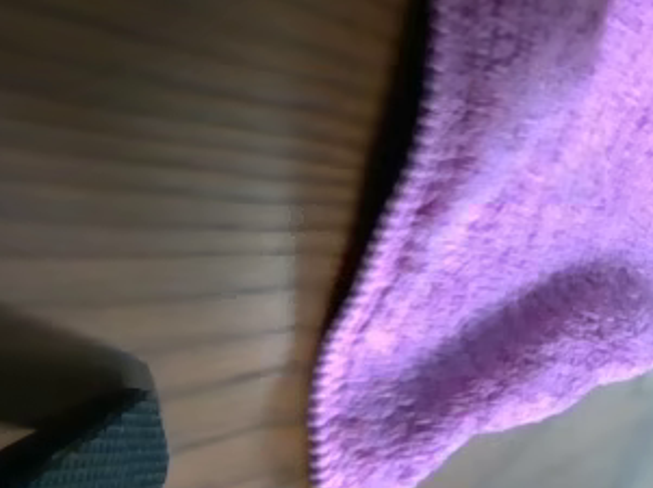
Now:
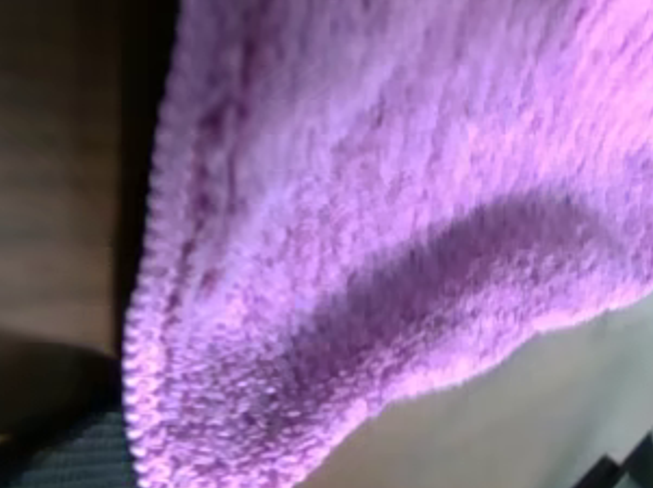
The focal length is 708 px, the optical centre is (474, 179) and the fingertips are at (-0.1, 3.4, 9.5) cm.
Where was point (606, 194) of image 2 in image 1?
out of view
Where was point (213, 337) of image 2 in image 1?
[374, 359]
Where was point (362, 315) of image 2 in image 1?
[470, 355]
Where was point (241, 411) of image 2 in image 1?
[386, 415]
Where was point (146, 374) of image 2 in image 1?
[333, 378]
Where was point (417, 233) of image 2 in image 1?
[512, 292]
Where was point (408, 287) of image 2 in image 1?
[503, 335]
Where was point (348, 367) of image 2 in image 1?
[461, 391]
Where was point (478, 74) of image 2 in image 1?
[566, 171]
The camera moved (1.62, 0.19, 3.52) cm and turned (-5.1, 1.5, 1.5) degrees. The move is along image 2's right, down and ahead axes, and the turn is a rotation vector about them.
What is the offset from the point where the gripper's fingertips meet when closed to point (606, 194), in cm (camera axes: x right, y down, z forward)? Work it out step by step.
Same point in image 1: out of view, so can't triangulate
Depth ≈ 18.5 cm
Right of the camera = (x - centre x) * depth / focal length = (606 - 474) * 18.5 / 708 = 3.4 cm
Down from the camera = (y - centre y) * depth / focal length = (194 - 179) * 18.5 / 708 = 0.4 cm
Offset = (right, down, depth) - fingertips = (3.4, 0.4, 18.5) - (-0.1, 3.4, 9.5) = (3.5, -3.0, 9.0) cm
Would the fingertips close on that exact spot? no
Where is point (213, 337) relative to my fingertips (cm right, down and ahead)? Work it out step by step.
Same point in image 1: (374, 359)
Lens distortion: small
Corrected for the turn = (374, 359) rotated by (5.1, -1.5, -1.5) degrees = (361, 297)
Disparity in x = 361 - 213 = 148 px
Pixels from centre = 361 - 474 = -113 px
Depth = (focal length * move right - pixels from centre * move ahead) / disparity = (708 * 1.62 - (-113) * 3.52) / 148 = (1146.96 - (-397.76)) / 148 = 1544.72 / 148 = 10.4 cm
Right of the camera = (x - centre x) * depth / focal length = (213 - 474) * 10.4 / 708 = -3.8 cm
Down from the camera = (y - centre y) * depth / focal length = (337 - 179) * 10.4 / 708 = 2.3 cm
Offset = (right, down, depth) - fingertips = (-3.8, 2.3, 10.4) - (-0.1, 3.4, 9.5) = (-3.7, -1.1, 0.9) cm
Would the fingertips close on that exact spot? maybe
